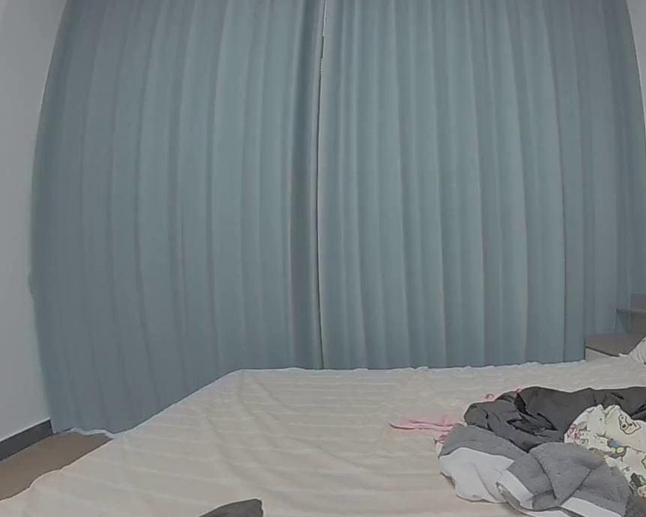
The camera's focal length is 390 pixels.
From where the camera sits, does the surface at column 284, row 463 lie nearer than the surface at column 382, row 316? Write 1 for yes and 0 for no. 1
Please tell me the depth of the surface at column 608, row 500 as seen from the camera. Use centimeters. 37 centimetres
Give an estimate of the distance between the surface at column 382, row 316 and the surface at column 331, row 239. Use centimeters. 41 centimetres
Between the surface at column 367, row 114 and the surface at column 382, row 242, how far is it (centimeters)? 60 centimetres
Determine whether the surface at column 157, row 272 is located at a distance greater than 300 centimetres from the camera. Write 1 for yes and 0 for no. 0
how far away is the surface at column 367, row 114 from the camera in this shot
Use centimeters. 178 centimetres
